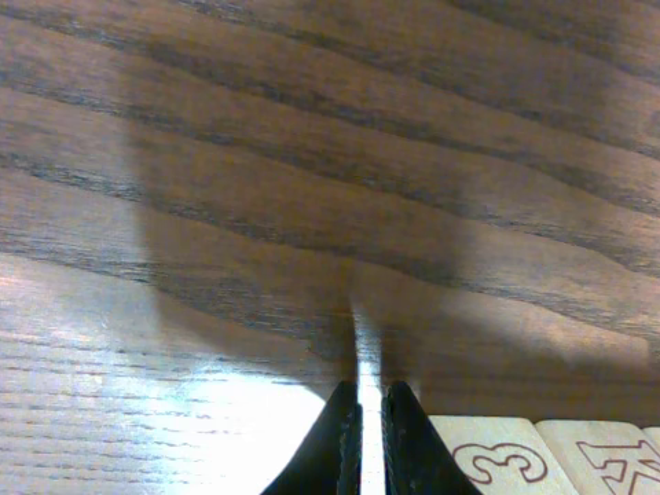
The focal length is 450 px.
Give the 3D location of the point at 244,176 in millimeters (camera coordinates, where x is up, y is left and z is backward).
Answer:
(12, 15, -80)

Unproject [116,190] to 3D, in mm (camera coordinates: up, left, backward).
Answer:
(10, 36, -79)

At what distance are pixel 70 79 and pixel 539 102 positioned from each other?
0.08m

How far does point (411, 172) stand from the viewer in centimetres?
8.1

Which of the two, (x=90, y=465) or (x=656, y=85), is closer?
(x=656, y=85)

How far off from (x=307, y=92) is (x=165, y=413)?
0.232 ft

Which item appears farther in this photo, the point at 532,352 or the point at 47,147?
the point at 532,352

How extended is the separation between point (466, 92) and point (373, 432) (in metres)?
0.07

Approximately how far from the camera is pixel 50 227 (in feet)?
0.27

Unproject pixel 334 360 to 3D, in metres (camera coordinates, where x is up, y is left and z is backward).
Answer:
(-0.024, -0.001, -0.094)

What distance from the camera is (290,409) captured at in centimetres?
9.8

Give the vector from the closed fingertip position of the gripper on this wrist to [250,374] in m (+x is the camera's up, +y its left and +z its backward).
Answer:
(0.007, 0.024, 0.001)

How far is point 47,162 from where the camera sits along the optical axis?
77 mm

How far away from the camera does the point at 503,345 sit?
95 millimetres

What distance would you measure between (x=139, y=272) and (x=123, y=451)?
0.04 metres

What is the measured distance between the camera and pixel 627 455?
0.310 feet

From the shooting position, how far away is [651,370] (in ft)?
0.33

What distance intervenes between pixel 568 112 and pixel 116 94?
0.08m

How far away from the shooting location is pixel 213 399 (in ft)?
0.31

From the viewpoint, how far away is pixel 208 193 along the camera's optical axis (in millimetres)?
80

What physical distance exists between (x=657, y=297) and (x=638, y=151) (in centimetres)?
3.5

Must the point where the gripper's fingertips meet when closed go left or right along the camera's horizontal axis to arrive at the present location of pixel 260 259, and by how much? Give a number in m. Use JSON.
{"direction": "left", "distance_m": 0.020}

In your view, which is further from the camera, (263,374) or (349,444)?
(263,374)

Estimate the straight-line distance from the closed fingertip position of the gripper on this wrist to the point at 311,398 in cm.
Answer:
1.2
